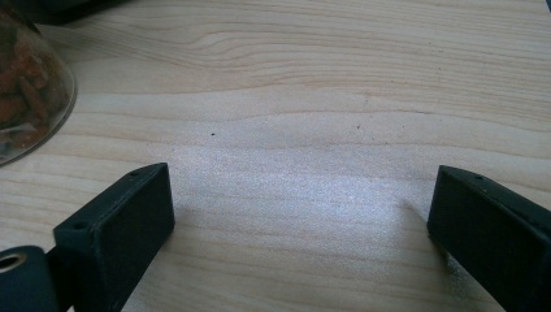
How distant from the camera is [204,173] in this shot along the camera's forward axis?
14.2 centimetres

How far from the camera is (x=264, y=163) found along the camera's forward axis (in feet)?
0.466

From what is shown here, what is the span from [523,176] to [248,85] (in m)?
0.145

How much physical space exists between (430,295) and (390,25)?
6.18 inches

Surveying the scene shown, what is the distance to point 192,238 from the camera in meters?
0.126

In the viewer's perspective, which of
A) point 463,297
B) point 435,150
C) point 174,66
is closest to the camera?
point 463,297

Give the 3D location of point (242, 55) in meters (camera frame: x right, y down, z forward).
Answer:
(-0.021, -0.064, 0.178)

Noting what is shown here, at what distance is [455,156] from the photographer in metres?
0.137

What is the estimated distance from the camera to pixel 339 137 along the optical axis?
0.481 ft

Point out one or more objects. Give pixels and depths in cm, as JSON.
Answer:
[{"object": "jar", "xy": [30, 98], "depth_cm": 14.5}]

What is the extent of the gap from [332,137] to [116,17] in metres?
0.179

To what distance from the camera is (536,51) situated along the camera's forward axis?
0.549 feet

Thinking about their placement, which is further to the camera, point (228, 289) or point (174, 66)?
point (174, 66)

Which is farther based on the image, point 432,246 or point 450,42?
point 450,42

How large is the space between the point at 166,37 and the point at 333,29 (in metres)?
0.111

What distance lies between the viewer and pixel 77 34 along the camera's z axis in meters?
0.196

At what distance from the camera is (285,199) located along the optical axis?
0.436ft

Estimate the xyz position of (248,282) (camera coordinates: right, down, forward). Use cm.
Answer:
(-1.1, 5.3, 11.7)
